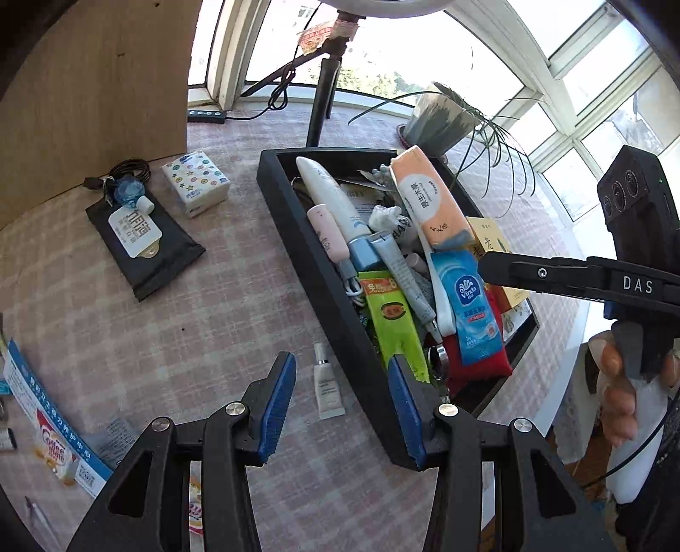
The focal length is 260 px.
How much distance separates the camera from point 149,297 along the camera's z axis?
190 mm

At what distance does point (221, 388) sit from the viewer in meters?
0.191

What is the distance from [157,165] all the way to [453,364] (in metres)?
0.405

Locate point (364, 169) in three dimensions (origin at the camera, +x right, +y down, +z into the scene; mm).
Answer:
(29, -165, 341)

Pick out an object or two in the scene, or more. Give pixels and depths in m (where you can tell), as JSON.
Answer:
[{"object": "black wipes pack", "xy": [145, 242], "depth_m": 0.195}, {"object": "patterned tissue pack", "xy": [196, 183], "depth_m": 0.224}, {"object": "Coffee-mate strip", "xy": [55, 433]}, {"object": "black tray", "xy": [315, 263], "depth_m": 0.220}, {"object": "blue bottle", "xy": [130, 191], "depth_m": 0.194}, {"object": "small white tube", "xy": [327, 387], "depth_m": 0.225}]

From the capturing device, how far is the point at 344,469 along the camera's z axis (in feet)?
0.661

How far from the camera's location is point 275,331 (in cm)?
23.0

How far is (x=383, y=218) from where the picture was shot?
239 millimetres

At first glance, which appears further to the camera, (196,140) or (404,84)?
(404,84)

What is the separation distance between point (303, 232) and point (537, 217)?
0.917 meters

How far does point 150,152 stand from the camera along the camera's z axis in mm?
231

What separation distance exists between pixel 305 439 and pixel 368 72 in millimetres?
621

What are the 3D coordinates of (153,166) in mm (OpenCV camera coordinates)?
(-236, -149, 236)

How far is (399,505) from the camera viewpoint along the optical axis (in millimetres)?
201

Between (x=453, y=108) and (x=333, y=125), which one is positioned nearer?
(x=453, y=108)

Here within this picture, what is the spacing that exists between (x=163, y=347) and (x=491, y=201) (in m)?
0.692

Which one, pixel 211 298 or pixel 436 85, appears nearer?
pixel 211 298

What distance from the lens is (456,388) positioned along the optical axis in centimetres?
24.5
